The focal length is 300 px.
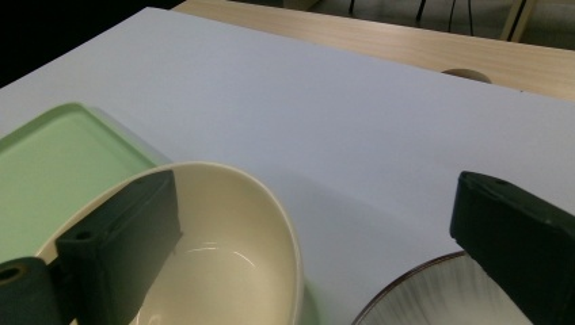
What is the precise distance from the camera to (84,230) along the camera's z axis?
0.061 m

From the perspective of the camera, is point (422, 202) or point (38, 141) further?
point (38, 141)

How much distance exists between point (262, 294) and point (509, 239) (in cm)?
12.7

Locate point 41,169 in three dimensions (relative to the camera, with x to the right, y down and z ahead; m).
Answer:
(-0.232, 0.006, 0.276)

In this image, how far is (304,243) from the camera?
0.182 meters

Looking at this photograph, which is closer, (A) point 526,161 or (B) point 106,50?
(A) point 526,161

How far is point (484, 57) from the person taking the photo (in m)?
0.293

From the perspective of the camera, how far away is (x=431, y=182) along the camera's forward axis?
19.0 centimetres

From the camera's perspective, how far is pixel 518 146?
0.194 meters

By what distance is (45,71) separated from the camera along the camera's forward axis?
1.432 ft

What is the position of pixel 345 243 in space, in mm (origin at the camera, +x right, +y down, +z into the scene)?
(35, 48, 175)

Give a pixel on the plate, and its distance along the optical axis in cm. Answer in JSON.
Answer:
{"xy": [441, 298], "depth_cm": 12.9}

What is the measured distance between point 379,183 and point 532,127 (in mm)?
114

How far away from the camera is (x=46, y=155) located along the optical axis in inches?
11.44

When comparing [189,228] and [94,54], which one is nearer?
[189,228]

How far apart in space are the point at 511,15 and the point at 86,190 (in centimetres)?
145.4

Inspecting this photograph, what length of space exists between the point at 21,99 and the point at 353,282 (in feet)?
1.563

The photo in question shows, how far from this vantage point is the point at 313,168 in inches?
8.50
